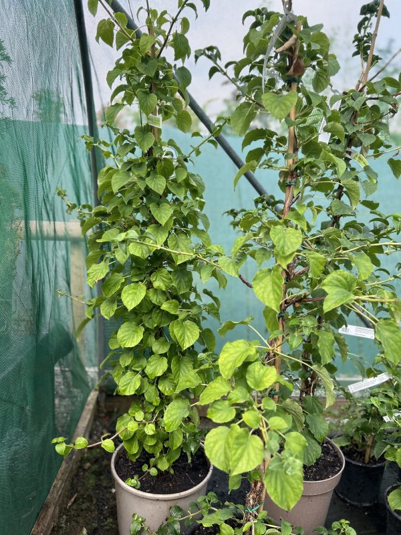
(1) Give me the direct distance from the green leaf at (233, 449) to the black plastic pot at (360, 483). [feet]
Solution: 3.6
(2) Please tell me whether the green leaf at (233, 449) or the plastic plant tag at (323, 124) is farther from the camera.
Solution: plastic plant tag
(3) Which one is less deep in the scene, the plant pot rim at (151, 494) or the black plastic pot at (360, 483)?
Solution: plant pot rim
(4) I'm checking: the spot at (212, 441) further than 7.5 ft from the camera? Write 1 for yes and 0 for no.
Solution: 0
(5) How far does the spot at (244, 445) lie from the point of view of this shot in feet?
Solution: 4.1
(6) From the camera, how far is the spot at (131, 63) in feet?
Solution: 5.5
